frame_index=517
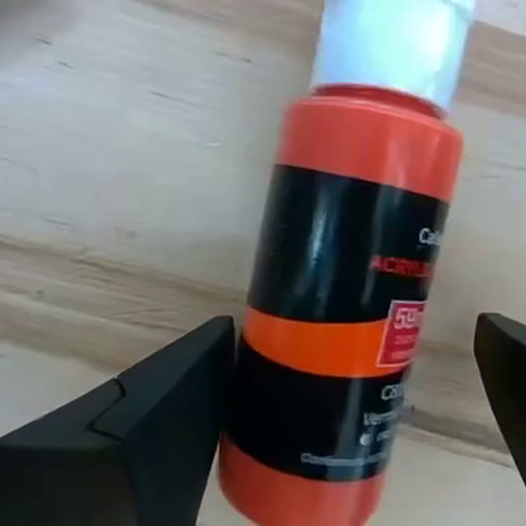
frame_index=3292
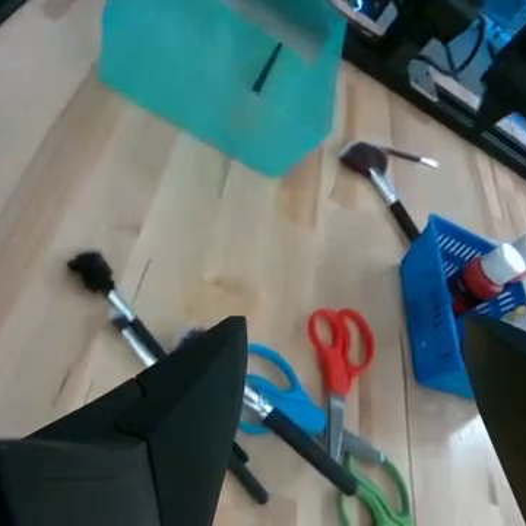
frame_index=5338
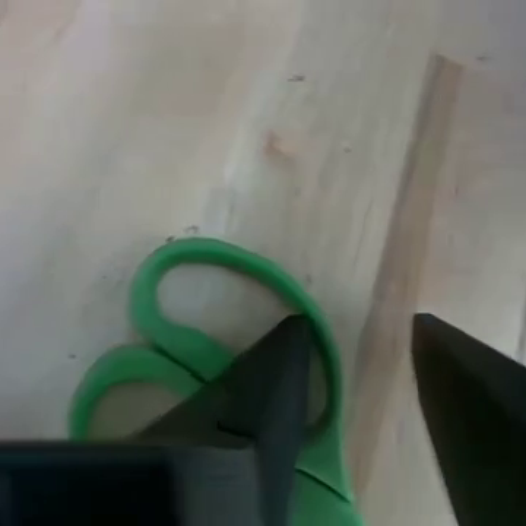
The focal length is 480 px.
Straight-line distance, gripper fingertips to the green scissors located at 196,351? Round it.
0.04 m.
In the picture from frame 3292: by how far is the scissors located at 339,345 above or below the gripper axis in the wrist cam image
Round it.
Down 0.12 m.
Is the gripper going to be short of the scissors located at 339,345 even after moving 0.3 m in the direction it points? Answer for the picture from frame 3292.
No.
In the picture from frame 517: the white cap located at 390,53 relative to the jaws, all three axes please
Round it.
Right 0.00 m, up 0.06 m, back 0.01 m.
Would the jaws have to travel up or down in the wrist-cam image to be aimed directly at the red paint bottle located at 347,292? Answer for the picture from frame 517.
Up.
